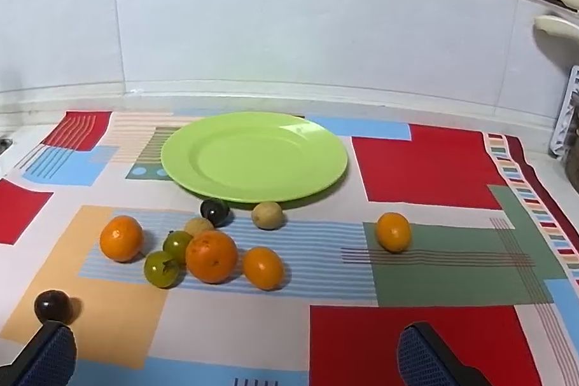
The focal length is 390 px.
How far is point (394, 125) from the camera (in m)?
0.527
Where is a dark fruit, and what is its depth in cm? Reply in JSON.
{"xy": [215, 210], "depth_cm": 36.3}
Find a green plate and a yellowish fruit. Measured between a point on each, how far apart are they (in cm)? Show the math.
Green plate: pixel (243, 156), depth ≈ 47.5 cm
Yellowish fruit: pixel (391, 227), depth ≈ 33.1 cm
Difference in the image plane ≈ 15.3 cm
Depth difference = 47.5 − 33.1 = 14.4 cm
Distance = √(difference in the image plane² + depth difference²) = √(15.3² + 14.4²) = 21.0 cm
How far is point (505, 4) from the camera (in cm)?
41.0
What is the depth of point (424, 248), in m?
0.341
